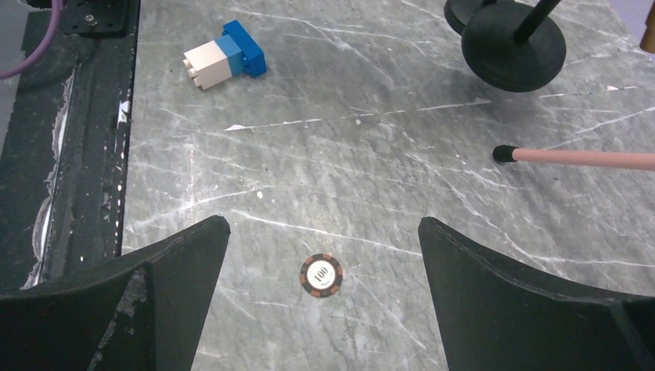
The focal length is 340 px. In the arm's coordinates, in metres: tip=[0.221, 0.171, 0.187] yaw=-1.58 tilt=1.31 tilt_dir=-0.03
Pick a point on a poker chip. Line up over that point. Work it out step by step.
Poker chip: pixel (321, 270)
Spot straight below the gripper: (312, 286)
Gap right in the image ≈ 0.008 m
Gap up in the image ≈ 0.014 m
Image right, in the arm's axes = (cos(yaw), sin(yaw)) = (cos(-1.58), sin(-1.58)) = (-0.009, -1.000)
Image up, in the arm's axes = (-sin(yaw), cos(yaw)) = (1.000, -0.009)
Move = gap right · image right + gap up · image up = 0.008 · (-0.009, -1.000) + 0.014 · (1.000, -0.009) = (0.014, -0.008) m
Target = tip + move = (0.221, 0.171) + (0.014, -0.008) = (0.235, 0.163) m
Length of the move = √(0.014² + (-0.008)²) = 0.016 m
Lined up before moving (within 0.02 m)? 0.016 < 0.02, so yes
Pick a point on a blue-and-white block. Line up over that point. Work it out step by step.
Blue-and-white block: pixel (228, 57)
Spot straight below the gripper: (312, 286)
Gap right in the image ≈ -0.105 m
Gap up in the image ≈ 0.246 m
Image right, in the arm's axes = (cos(yaw), sin(yaw)) = (cos(-1.58), sin(-1.58)) = (-0.009, -1.000)
Image up, in the arm's axes = (-sin(yaw), cos(yaw)) = (1.000, -0.009)
Move = gap right · image right + gap up · image up = -0.105 · (-0.009, -1.000) + 0.246 · (1.000, -0.009) = (0.247, 0.103) m
Target = tip + move = (0.221, 0.171) + (0.247, 0.103) = (0.468, 0.274) m
Length of the move = √(0.247² + 0.103²) = 0.268 m
Lined up before moving (within 0.02 m)? 0.268 ≥ 0.02, so no
